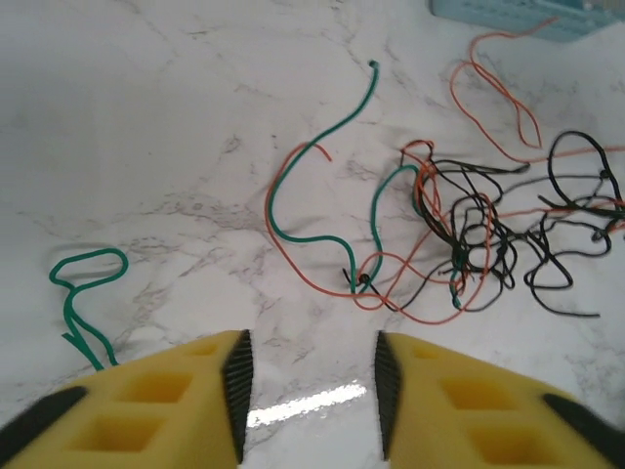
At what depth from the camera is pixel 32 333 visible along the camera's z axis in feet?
0.61

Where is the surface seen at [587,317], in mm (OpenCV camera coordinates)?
(276, 83, 376)

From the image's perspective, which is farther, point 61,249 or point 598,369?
point 598,369

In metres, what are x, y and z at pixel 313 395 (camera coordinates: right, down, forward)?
(0.002, 0.104, 0.246)

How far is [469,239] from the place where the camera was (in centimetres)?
31.4

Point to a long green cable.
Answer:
(284, 174)

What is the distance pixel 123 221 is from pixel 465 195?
255 millimetres

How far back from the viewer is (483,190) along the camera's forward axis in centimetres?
32.5

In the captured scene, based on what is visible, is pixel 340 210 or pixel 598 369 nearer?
pixel 340 210

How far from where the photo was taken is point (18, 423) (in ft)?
0.19

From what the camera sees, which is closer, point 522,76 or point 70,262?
point 70,262

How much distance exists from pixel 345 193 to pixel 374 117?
6.5cm

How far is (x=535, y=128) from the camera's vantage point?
363 mm

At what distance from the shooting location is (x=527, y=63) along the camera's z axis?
365 millimetres

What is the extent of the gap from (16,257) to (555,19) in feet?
1.43

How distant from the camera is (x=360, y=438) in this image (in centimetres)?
25.8

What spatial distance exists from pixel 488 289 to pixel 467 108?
0.509 ft

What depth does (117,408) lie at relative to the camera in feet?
0.20
